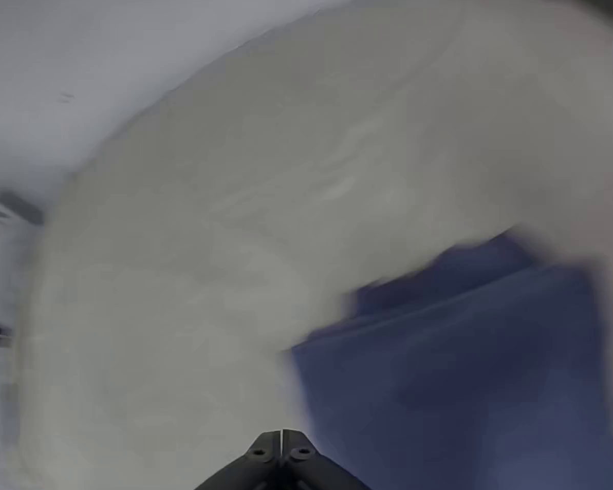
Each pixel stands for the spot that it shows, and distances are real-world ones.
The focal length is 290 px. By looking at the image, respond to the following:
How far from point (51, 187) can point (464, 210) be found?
161.4 cm

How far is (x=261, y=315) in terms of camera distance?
0.860 feet

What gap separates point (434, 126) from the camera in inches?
10.55

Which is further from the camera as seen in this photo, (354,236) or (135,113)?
(135,113)

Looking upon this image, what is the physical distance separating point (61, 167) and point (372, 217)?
1.43 metres

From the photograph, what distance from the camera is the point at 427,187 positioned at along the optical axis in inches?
9.39

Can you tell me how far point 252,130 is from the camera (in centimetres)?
45.4

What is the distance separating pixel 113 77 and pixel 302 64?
0.83m

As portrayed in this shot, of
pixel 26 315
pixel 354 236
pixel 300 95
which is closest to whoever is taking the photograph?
pixel 354 236

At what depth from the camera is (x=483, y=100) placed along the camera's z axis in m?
0.25

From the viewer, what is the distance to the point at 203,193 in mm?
432

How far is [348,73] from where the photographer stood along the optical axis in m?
0.40

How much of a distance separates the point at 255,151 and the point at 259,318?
0.26 m

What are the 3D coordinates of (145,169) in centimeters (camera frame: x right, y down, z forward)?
(-43.3, -22.9, 72.1)

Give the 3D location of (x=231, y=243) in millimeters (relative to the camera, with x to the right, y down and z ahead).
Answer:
(-86, -3, 333)

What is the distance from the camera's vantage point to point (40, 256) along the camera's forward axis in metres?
0.96

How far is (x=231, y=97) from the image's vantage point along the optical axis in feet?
1.98

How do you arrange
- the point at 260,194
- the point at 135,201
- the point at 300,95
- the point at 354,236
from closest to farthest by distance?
the point at 354,236 → the point at 260,194 → the point at 300,95 → the point at 135,201

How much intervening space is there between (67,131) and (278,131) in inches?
44.31

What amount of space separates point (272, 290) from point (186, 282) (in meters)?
0.14

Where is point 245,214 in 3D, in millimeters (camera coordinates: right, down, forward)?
(-71, -37, 344)

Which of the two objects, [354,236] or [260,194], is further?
[260,194]

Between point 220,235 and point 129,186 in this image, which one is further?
point 129,186
